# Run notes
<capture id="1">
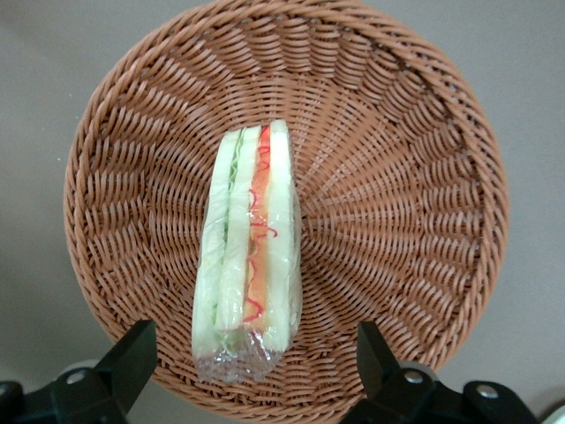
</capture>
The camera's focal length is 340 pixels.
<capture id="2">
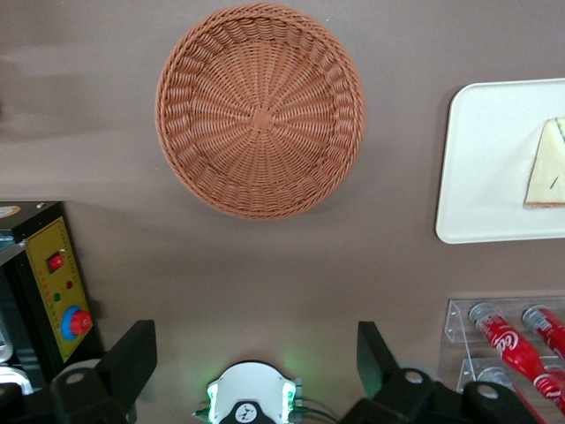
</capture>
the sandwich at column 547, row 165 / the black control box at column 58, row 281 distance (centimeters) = 80.4
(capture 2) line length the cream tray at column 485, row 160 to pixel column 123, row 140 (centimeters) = 58.5
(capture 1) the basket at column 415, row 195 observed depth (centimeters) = 25.6
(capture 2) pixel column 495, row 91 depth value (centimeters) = 51.5
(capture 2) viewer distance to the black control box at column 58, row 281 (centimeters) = 56.1
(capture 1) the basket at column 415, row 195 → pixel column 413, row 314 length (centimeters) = 8.8
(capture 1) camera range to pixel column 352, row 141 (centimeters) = 25.0
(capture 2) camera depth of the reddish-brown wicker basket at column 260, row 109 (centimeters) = 50.9
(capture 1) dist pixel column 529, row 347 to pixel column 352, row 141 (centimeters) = 23.2
